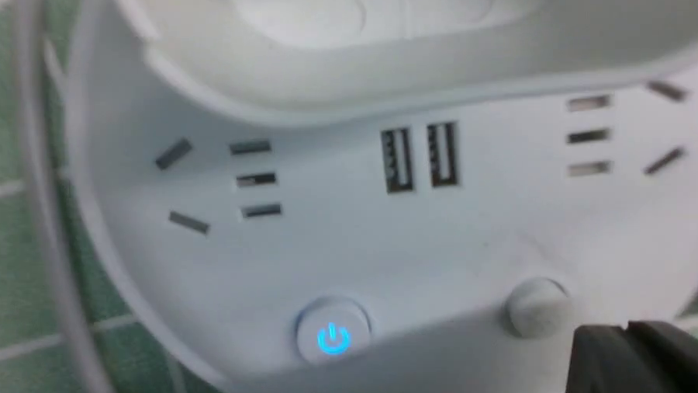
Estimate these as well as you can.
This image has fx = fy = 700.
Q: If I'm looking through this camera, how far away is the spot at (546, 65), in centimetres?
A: 8.3 cm.
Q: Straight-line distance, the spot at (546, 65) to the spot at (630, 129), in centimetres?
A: 5.8 cm.
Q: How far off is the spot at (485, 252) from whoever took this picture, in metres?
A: 0.140 m.
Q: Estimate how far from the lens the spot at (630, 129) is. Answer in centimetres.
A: 13.3 cm.
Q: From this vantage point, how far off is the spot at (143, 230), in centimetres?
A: 13.7 cm.
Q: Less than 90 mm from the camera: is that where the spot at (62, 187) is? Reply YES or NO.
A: NO.
